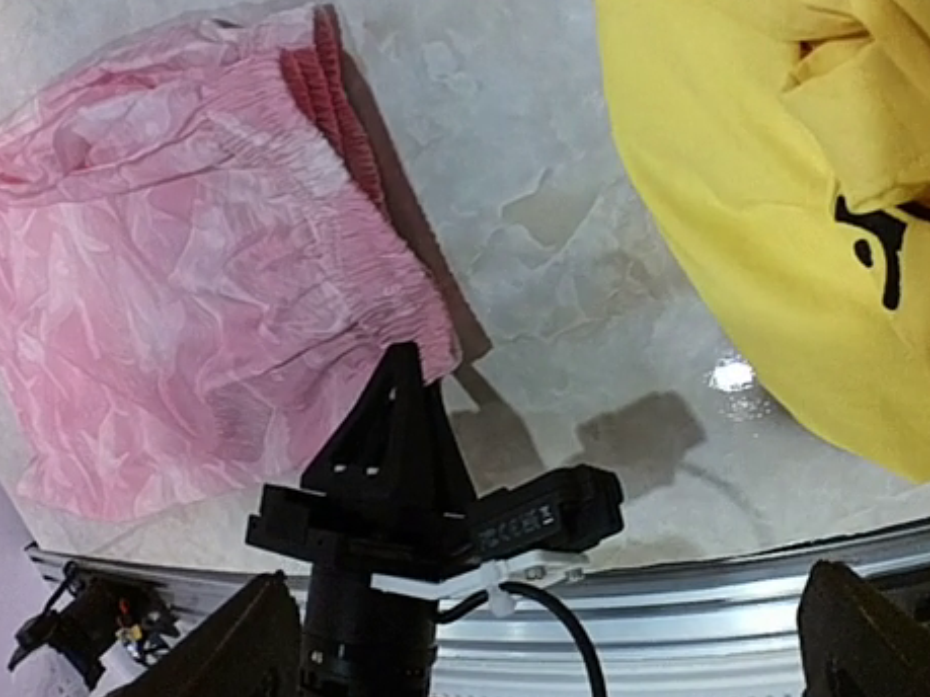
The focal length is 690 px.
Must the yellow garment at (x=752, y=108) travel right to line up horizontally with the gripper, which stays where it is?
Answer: No
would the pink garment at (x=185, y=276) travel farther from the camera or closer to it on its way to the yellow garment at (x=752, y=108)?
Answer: Closer
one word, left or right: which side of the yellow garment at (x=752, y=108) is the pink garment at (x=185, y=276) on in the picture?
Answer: Left
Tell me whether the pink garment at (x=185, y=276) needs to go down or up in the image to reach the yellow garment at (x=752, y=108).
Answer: Up
